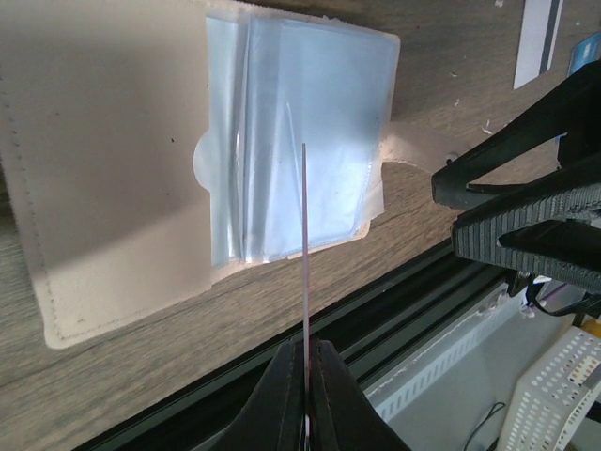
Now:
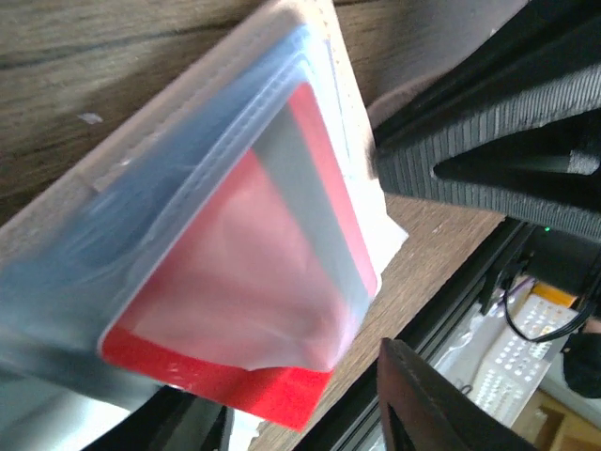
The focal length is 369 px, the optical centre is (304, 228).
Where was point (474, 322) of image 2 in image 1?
[502, 303]
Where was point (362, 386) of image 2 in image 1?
[394, 297]
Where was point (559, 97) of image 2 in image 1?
out of view
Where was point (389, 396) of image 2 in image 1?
on the gripper
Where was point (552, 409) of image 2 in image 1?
out of view
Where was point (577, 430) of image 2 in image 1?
out of view
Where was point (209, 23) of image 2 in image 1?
out of view
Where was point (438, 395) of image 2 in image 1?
on the gripper
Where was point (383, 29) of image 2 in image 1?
out of view
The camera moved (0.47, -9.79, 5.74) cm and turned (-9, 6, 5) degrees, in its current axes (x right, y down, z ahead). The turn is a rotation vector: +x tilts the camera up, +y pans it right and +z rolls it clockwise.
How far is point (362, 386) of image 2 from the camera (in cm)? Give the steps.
Match in image 1: (394, 297)
Lens distortion: small
Corrected for the turn = (394, 297) rotated by (9, -6, -5) degrees = (356, 231)
Parallax in y = 231 − 386 = -155 px
Pixels from centre = 231 − 228 = 3 px
Depth = (focal length × move down − pixels from centre × move ahead) ÷ parallax = (369 × (-9.79) − 3 × 5.74) ÷ (-155) = (-3612.51 − 17.22) ÷ (-155) = -3629.73 ÷ (-155) = 23.4 cm
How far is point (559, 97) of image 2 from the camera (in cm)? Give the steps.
Match in image 1: out of view, so can't triangulate
Depth ≈ 7.4 cm
